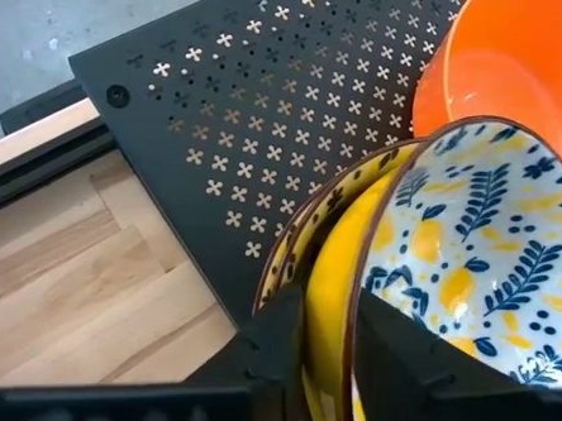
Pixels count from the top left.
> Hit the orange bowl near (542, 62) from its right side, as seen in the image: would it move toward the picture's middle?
yes
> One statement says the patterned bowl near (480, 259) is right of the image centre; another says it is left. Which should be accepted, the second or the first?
the first
